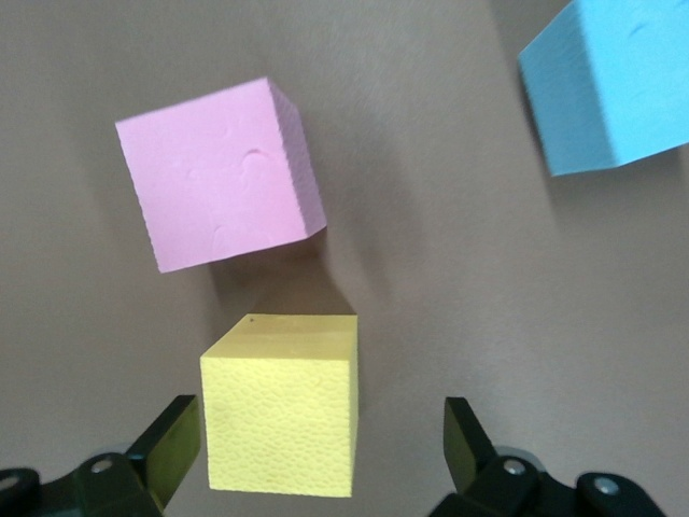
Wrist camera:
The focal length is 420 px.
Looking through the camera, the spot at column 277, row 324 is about 8 inches away.
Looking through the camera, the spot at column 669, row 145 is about 6 inches away.
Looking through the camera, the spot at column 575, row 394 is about 9 inches away.
